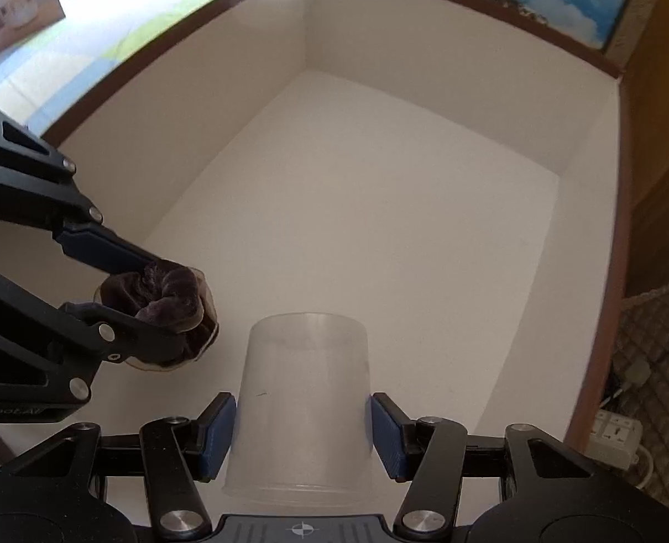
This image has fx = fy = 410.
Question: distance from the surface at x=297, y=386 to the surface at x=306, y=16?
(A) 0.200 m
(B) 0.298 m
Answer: (B) 0.298 m

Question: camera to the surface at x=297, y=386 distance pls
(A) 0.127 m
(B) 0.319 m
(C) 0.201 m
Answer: (A) 0.127 m

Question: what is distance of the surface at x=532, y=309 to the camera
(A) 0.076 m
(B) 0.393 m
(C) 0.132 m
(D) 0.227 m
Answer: (D) 0.227 m

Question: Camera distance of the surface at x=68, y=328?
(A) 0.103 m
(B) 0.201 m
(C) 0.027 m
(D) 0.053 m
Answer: (A) 0.103 m

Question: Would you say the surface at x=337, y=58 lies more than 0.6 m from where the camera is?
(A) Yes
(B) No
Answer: (B) No

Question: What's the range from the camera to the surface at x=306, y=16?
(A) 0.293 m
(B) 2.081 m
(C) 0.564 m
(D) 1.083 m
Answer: (A) 0.293 m

